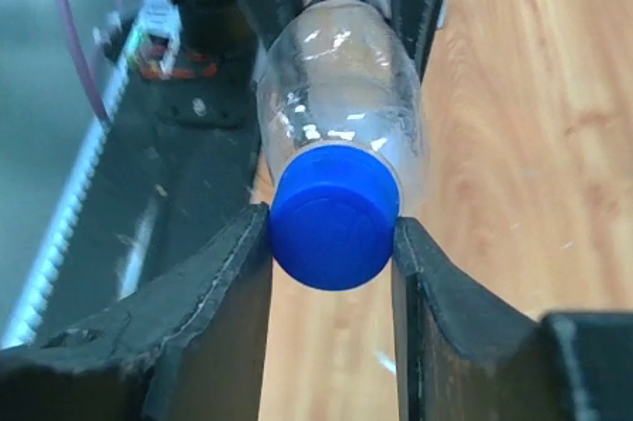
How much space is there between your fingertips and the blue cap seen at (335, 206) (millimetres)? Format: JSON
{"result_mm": 15}
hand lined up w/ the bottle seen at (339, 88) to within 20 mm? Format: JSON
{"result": true}
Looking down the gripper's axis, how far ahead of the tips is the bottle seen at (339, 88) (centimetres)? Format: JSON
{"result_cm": 4}
